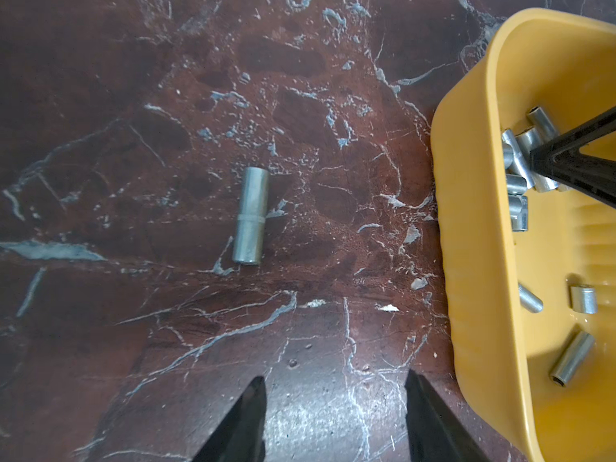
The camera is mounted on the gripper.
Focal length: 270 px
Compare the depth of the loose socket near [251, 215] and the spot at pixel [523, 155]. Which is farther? The spot at pixel [523, 155] lies farther out.
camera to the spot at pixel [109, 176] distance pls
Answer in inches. Maybe 5.9 in.
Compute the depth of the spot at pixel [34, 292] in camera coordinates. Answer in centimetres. 14.1 cm or so.
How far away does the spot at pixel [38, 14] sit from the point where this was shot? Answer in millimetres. 150 mm from the camera.
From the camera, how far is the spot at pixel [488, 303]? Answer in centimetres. Around 13.5 cm.
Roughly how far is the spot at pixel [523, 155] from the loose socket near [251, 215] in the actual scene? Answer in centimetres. ~20.6 cm
